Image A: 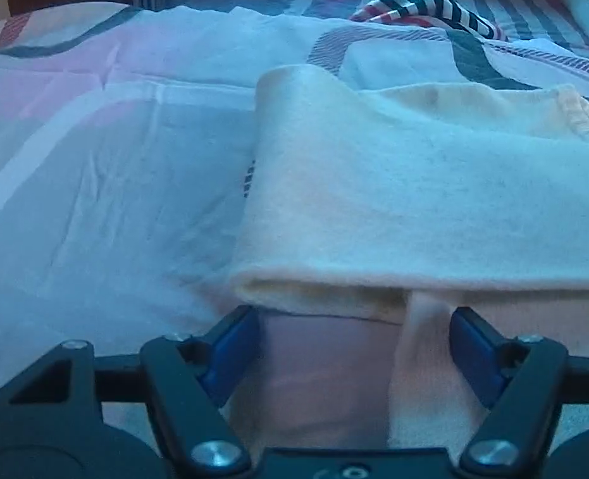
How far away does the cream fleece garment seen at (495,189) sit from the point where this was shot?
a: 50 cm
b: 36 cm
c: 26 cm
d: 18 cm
d
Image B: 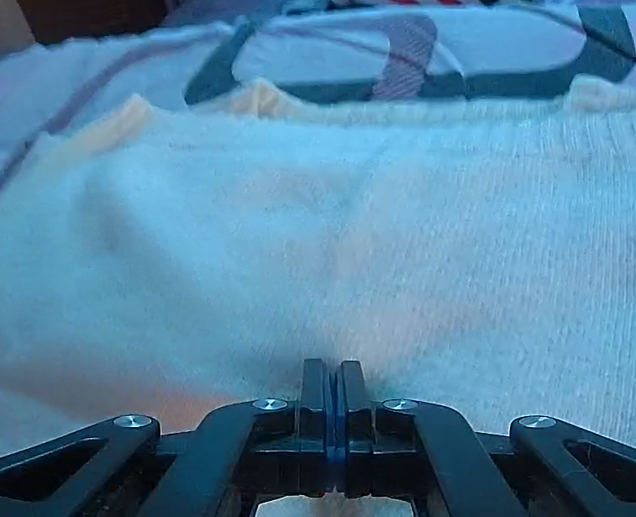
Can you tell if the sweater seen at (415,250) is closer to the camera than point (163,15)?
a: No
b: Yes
b
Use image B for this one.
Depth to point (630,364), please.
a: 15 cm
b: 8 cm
a
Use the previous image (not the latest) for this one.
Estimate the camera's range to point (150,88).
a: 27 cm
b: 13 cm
a
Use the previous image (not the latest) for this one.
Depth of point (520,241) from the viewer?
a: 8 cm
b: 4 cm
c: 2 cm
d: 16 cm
d
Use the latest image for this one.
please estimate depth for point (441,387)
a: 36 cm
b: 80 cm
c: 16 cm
c
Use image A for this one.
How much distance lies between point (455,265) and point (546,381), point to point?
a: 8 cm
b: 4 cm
a
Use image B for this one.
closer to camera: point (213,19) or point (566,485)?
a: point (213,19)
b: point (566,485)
b
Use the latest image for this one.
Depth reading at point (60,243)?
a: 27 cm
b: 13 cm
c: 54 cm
a
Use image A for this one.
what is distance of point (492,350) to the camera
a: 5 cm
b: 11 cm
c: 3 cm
b
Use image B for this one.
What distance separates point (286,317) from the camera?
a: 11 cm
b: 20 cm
b
